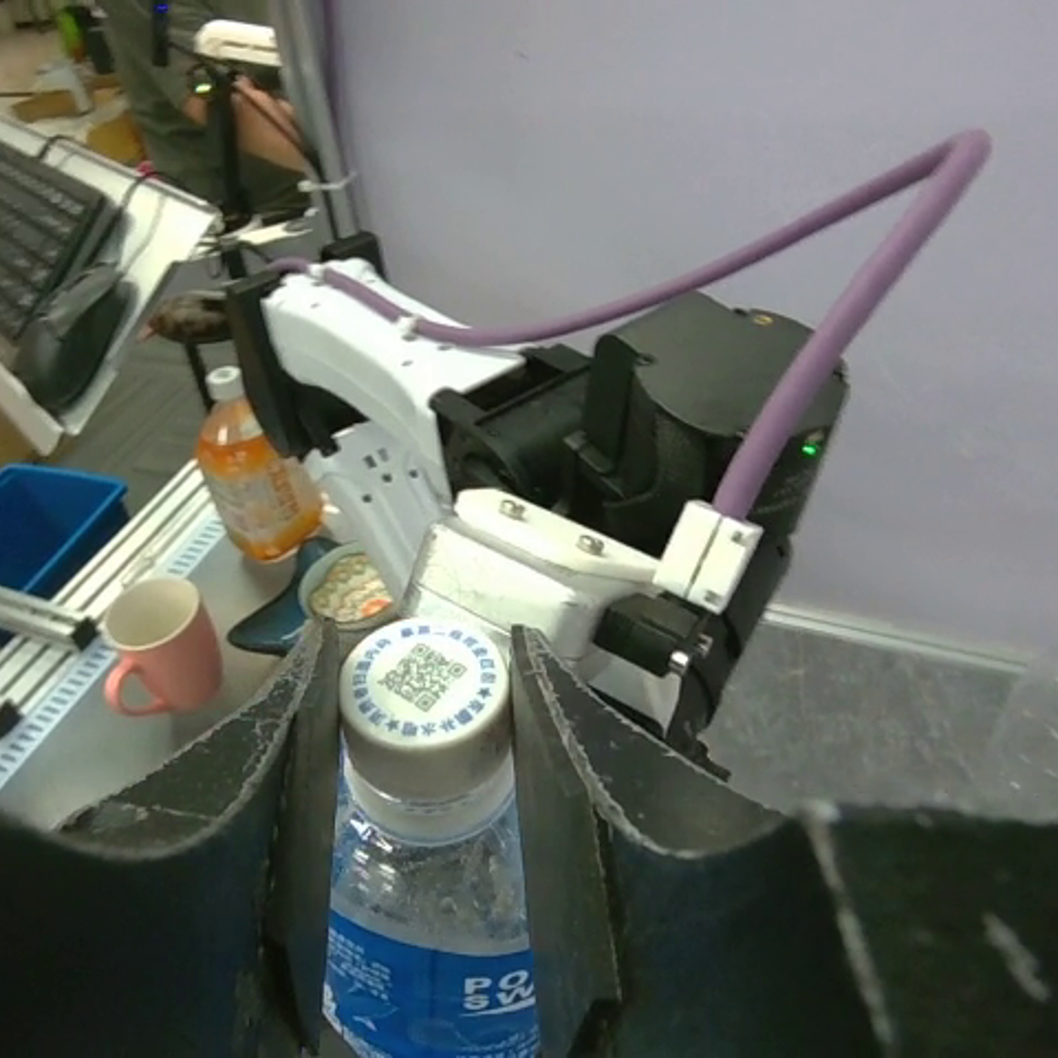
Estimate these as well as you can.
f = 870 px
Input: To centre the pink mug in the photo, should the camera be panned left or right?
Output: left
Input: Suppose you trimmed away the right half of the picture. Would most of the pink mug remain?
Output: yes
